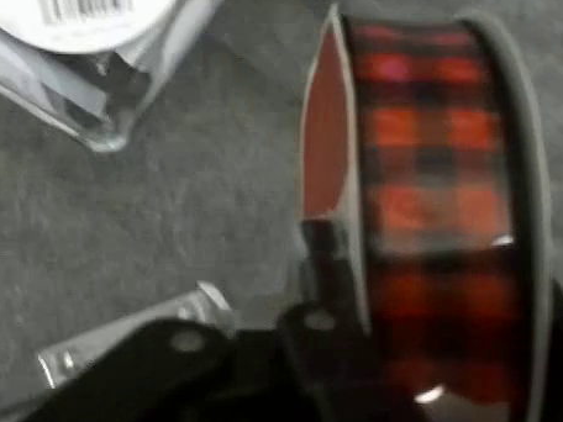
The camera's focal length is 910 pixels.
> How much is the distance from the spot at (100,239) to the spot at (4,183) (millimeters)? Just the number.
43
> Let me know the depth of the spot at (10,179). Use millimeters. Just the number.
346
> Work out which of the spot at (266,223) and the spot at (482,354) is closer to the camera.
spot at (482,354)
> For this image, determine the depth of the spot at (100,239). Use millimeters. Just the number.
358
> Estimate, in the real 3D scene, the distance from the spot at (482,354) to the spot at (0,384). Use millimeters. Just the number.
271
